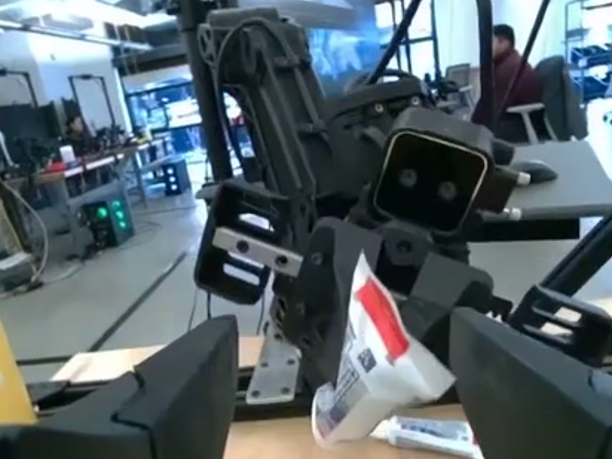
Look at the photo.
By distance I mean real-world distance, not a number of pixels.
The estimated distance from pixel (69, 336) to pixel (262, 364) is 2.69 m.
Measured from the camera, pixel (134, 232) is 4.83 m away.
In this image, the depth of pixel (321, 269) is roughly 0.20 m.
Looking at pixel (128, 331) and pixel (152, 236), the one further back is pixel (152, 236).
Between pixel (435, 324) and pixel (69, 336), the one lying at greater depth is pixel (69, 336).
